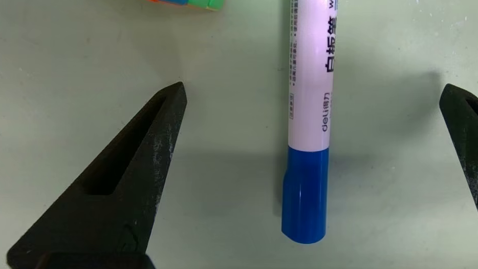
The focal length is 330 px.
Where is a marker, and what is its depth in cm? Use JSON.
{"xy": [311, 77], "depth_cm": 11.5}
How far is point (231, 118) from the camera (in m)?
0.132
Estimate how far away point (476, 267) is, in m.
0.151
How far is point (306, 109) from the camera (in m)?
0.117
